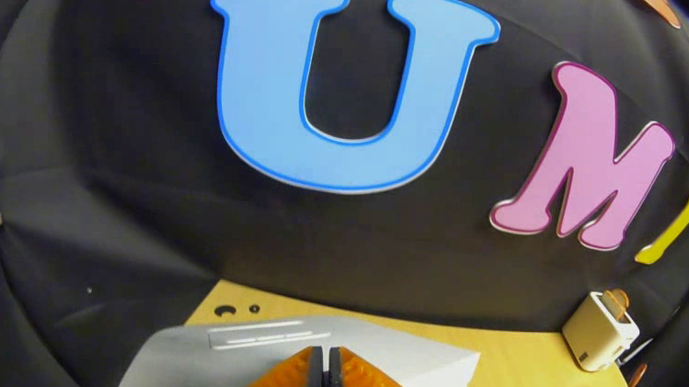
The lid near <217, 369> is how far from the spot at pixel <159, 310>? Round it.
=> It comes to 58 cm.
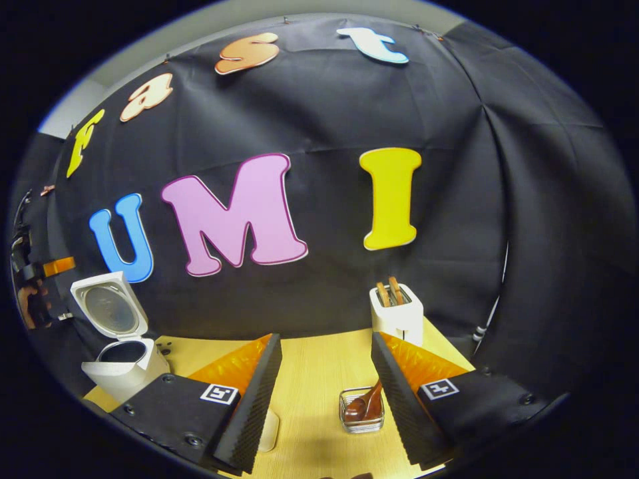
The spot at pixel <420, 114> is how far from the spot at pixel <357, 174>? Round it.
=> It comes to 29 cm.
